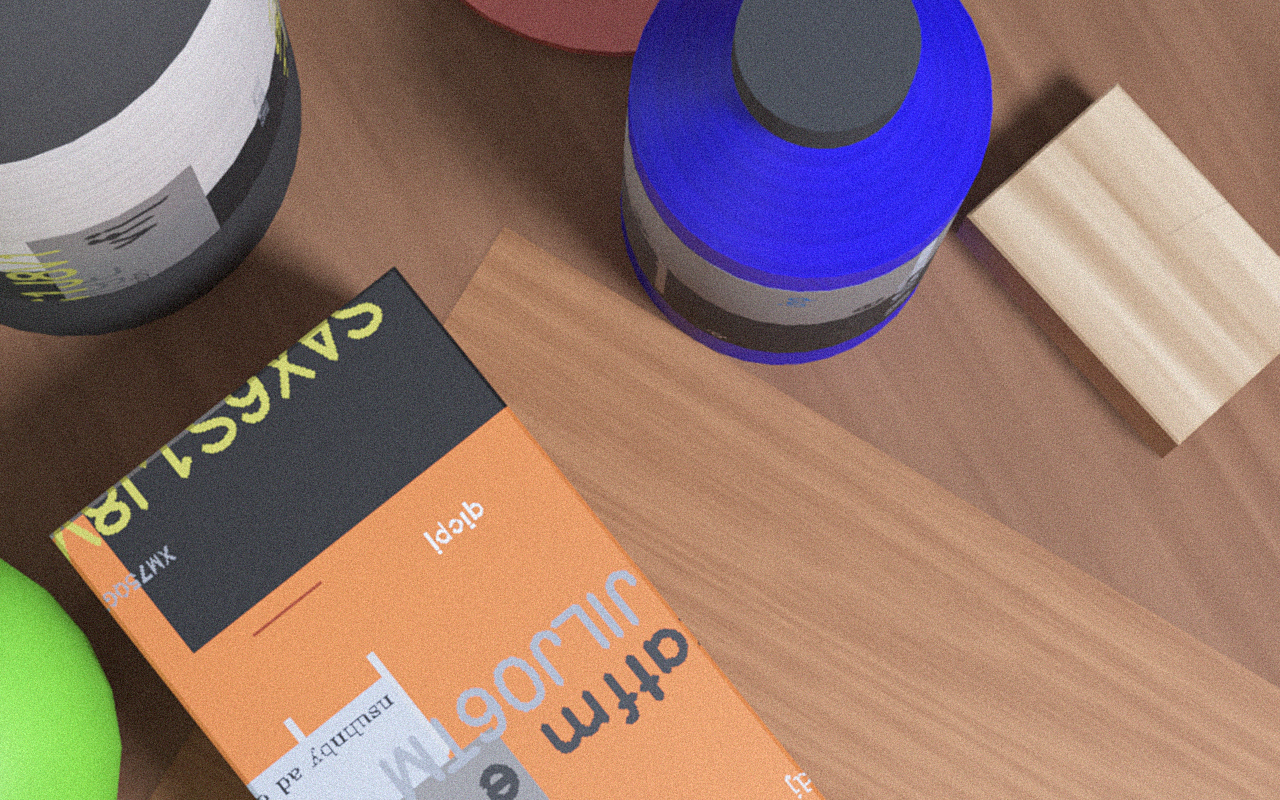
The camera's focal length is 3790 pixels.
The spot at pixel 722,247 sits 25.3 inches from the camera.
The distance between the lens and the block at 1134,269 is 28.3 inches.
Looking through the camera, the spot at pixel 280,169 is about 28.4 inches away.
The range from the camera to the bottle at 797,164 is 24.5 inches.
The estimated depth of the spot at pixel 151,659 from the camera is 26.1 inches.
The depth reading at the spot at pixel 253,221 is 28.3 inches.
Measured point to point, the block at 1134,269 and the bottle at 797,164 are 4.7 inches apart.
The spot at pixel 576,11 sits 29.2 inches from the camera.
